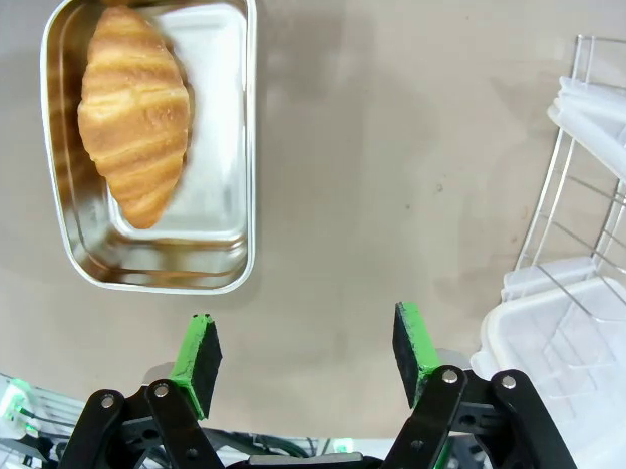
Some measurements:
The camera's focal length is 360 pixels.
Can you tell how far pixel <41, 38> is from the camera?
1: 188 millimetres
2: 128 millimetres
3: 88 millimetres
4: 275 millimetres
1
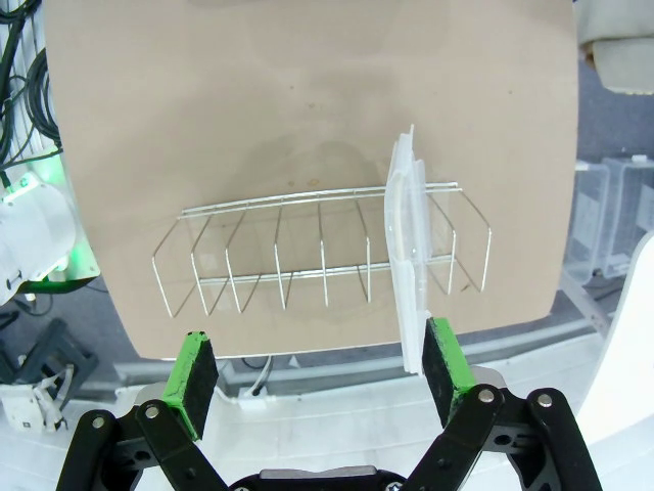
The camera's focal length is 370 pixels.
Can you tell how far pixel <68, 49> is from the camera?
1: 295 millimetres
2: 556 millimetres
1
